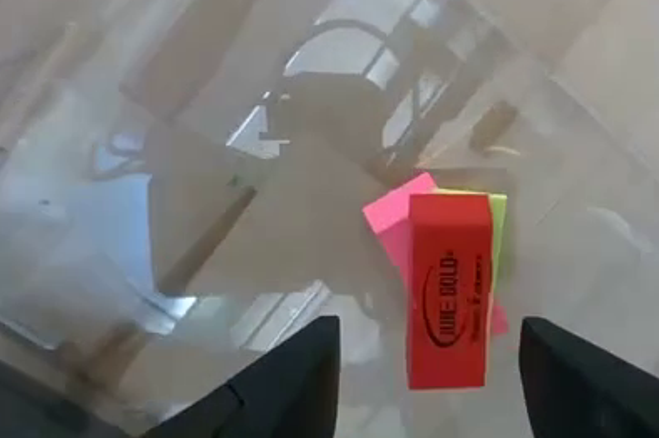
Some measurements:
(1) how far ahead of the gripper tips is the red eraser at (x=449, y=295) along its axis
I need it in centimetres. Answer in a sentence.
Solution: The approach depth from the fingertips to the red eraser at (x=449, y=295) is about 2.3 cm.
